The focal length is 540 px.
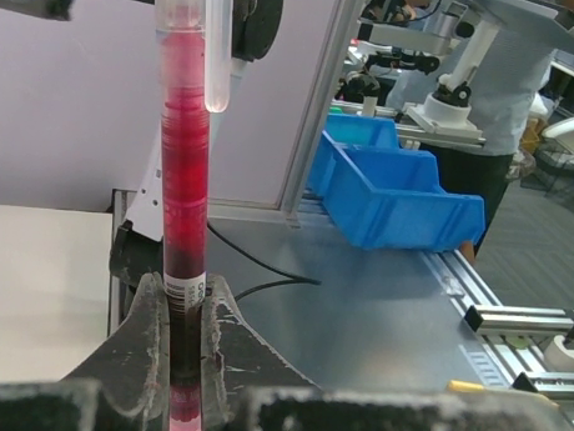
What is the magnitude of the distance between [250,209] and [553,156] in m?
3.501

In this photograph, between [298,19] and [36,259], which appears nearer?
[36,259]

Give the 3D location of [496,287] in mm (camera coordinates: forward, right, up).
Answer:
(2529, 897, -320)

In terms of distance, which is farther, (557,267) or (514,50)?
(557,267)

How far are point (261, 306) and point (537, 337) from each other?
39.5 centimetres

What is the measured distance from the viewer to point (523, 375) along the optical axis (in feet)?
2.364

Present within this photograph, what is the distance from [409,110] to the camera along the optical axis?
147.7 cm

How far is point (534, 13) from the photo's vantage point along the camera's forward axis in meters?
0.762

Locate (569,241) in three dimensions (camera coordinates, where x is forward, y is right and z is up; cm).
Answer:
(313.7, 147.8, -14.3)

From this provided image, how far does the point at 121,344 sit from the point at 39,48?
2.446 ft

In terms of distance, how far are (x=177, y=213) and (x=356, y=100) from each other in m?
1.329

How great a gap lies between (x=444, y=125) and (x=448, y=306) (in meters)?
0.709

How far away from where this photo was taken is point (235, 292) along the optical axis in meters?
0.733

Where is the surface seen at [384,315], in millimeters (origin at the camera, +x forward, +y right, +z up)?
(780, 132, -140)

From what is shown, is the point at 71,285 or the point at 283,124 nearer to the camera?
the point at 71,285

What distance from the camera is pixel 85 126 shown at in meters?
0.791

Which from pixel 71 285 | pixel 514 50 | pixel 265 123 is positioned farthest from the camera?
pixel 514 50

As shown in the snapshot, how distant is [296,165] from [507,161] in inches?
33.91

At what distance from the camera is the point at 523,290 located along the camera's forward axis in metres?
2.576

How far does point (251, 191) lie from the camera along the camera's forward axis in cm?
92.7

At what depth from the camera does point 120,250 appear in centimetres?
53.1

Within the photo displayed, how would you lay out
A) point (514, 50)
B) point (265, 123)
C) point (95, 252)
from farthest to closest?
point (514, 50) > point (265, 123) > point (95, 252)

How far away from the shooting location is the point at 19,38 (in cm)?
69.6
